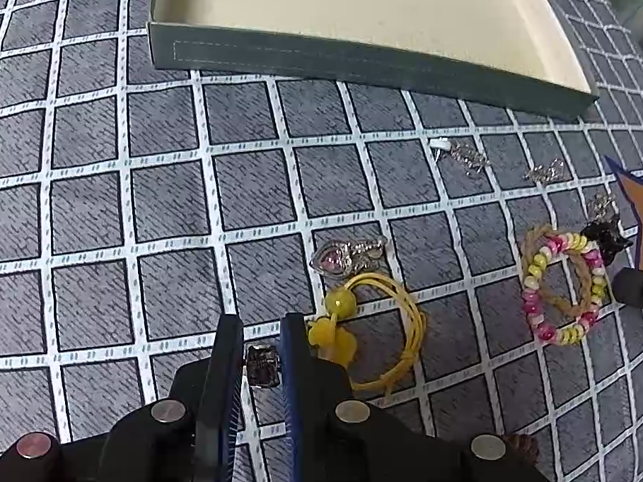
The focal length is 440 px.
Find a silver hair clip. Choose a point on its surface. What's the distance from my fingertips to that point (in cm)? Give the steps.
Where the fingertips would meet: at (262, 328), depth ≈ 13.1 cm
Silver hair clip: at (337, 259), depth ≈ 19.1 cm
Forward = object depth - fingertip depth = 19.1 - 13.1 = 6.0 cm
Right of the fingertips ≈ 3.3 cm
Down from the fingertips ≈ -1.5 cm
Total distance = sqrt(forward^2 + right^2 + down^2) = sqrt(6.0^2 + 3.3^2 + (-1.5)^2) = 7.0 cm
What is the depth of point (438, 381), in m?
0.180
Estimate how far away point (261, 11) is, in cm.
24.0
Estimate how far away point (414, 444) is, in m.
0.065
